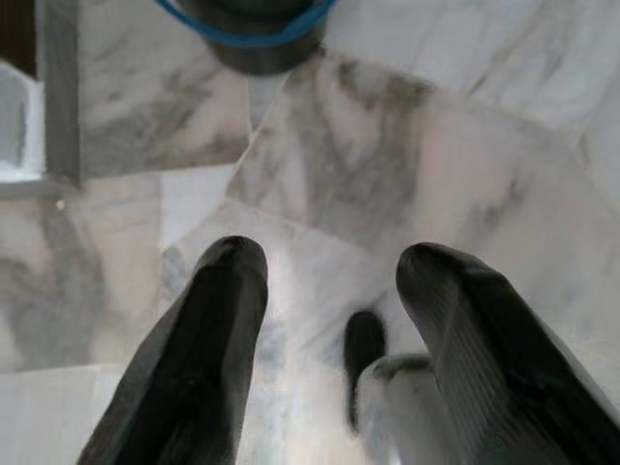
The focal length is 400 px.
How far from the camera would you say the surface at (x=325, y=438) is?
About 630 mm.

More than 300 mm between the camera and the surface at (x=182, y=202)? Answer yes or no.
Yes.

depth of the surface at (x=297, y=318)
About 651 mm.

